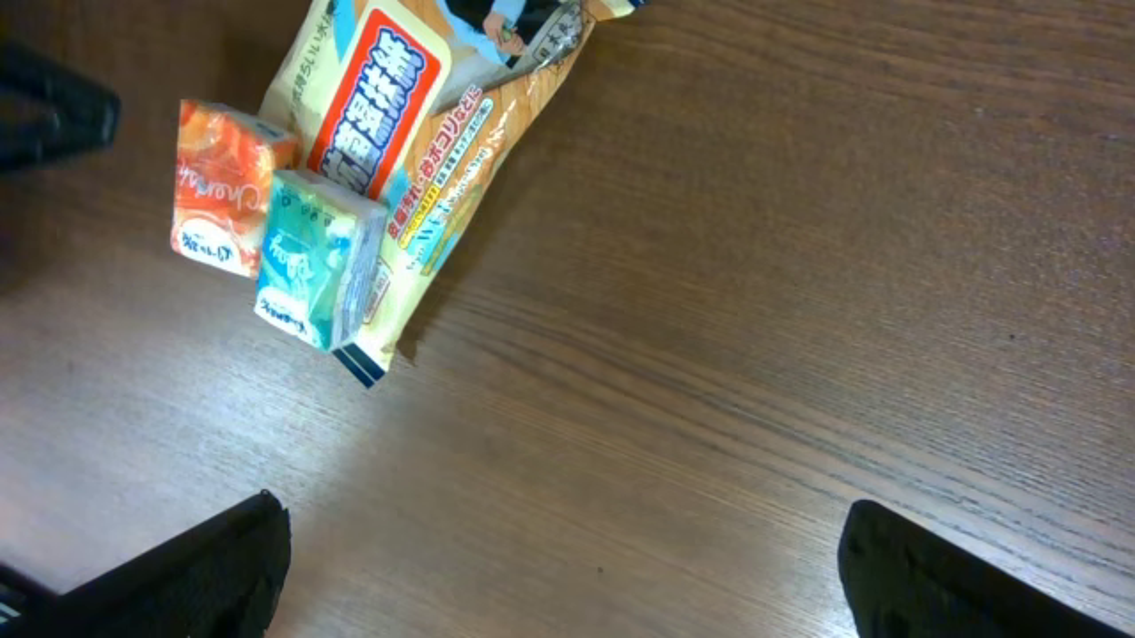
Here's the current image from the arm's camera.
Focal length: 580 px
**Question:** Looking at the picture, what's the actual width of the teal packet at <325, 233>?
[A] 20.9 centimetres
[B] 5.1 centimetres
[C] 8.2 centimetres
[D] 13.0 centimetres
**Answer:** [B]

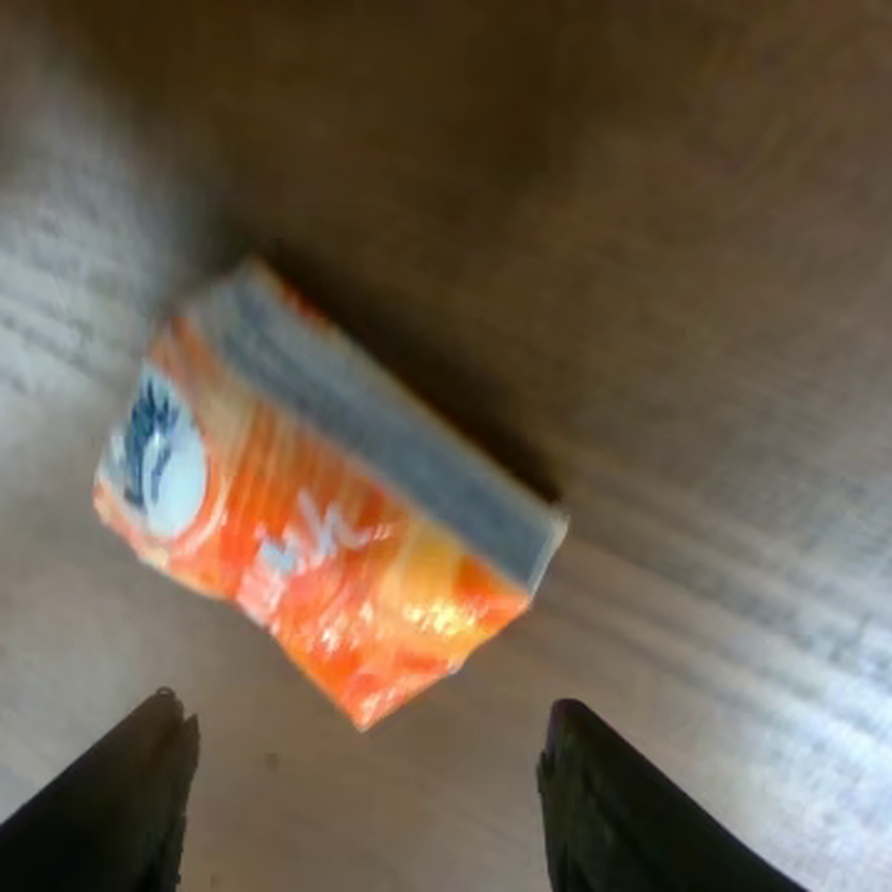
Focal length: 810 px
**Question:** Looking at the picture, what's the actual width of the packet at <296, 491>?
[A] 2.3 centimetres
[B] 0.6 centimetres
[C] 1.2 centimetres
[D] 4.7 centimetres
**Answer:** [D]

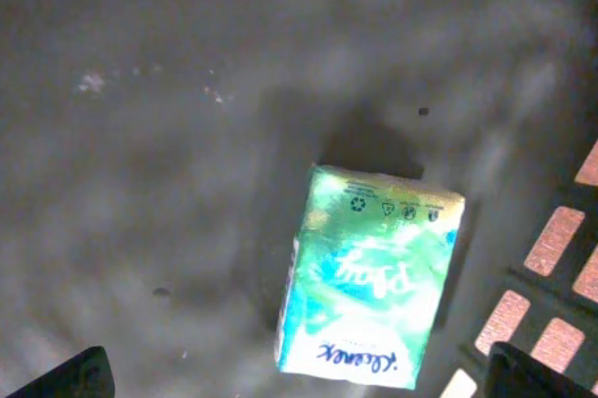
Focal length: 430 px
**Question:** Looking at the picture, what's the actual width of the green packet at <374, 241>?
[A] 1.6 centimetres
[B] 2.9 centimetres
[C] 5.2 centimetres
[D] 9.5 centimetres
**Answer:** [C]

